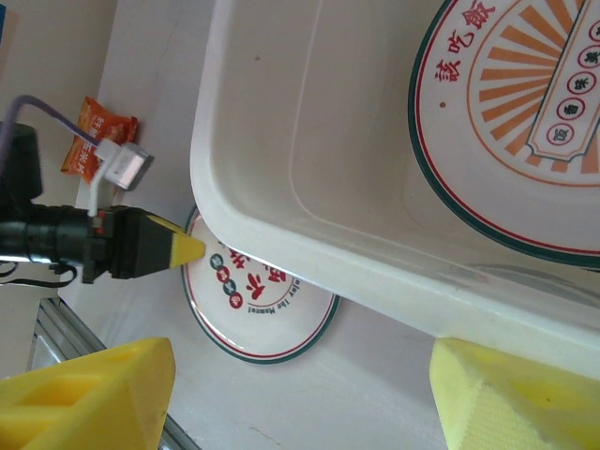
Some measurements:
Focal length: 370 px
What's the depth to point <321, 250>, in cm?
11.2 cm
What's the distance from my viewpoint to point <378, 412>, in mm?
280 mm
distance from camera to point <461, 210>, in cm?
19.8 cm
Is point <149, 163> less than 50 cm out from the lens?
yes
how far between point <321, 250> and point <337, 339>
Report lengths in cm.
21.6 cm
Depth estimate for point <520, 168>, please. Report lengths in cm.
19.1 cm
